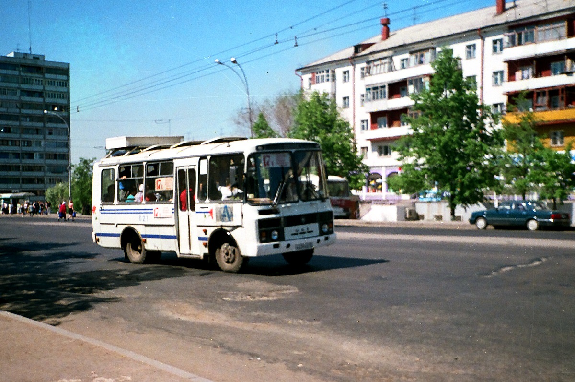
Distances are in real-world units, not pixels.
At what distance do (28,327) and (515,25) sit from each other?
53708 mm

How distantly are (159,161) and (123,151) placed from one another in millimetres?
2734

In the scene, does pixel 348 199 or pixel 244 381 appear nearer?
pixel 244 381

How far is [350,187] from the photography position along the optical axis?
5641 cm

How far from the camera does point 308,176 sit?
45.2 feet

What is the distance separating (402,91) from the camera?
65.8 meters

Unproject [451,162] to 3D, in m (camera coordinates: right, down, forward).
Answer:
(10.10, -1.75, 40.66)

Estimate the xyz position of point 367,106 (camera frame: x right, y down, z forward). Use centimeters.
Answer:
(820, -864, 6750)

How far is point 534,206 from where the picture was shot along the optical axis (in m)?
32.5

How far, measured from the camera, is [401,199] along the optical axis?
64.7 meters

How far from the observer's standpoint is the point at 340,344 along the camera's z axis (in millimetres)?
7059

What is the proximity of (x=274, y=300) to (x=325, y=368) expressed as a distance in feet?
13.7

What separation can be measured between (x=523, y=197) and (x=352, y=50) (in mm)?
39193

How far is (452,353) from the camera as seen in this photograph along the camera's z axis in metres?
6.50

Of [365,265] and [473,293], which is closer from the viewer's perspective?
[473,293]

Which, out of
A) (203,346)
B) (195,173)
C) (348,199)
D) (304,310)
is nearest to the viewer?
(203,346)

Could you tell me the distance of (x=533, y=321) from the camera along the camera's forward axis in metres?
7.91

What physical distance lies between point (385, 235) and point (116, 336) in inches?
726

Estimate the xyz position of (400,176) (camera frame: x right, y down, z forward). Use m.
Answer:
(7.14, -0.89, 41.81)

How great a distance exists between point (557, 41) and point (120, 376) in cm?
5190

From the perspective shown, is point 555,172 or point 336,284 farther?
point 555,172

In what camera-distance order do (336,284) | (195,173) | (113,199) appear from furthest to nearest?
(113,199), (195,173), (336,284)

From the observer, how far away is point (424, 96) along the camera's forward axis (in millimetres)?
41438
